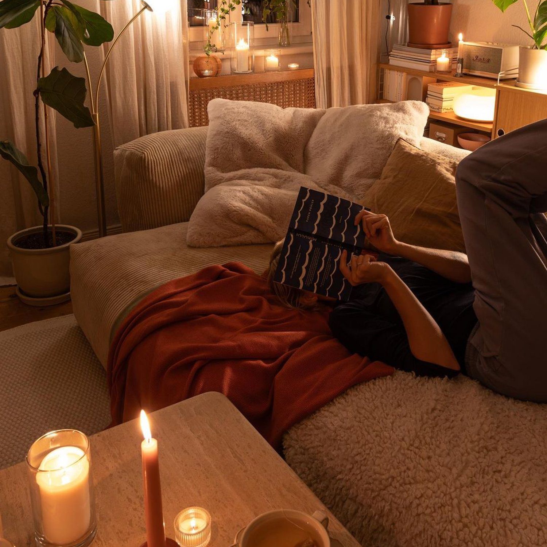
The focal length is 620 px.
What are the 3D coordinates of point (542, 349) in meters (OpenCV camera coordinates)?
(0.54, 0.15, 1.25)

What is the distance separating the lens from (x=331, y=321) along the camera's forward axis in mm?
1538

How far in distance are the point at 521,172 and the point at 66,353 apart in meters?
1.68

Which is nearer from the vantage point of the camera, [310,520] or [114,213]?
[310,520]

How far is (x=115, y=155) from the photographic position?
242 cm

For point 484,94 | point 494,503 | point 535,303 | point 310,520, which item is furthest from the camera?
point 484,94

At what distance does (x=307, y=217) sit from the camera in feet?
5.10

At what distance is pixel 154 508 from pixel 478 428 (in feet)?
2.54

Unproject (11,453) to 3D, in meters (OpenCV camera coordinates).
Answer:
(-0.74, 0.51, 1.76)

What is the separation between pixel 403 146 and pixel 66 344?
1.42 meters

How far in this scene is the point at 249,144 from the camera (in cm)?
241

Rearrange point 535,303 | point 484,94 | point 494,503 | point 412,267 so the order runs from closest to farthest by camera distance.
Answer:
point 494,503, point 535,303, point 412,267, point 484,94

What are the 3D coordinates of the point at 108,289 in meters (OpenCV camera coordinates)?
(-0.52, 0.05, 1.96)

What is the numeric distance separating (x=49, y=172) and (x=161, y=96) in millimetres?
727

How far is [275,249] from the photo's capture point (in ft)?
5.48

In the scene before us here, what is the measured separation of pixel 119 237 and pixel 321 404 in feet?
3.84

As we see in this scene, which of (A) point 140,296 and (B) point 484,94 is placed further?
(B) point 484,94

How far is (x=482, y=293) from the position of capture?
1.36 m

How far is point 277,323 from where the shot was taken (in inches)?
64.1

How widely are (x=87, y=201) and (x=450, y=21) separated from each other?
222cm

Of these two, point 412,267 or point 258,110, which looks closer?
point 412,267

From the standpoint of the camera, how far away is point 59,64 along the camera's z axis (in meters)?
2.80

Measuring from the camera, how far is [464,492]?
3.50ft
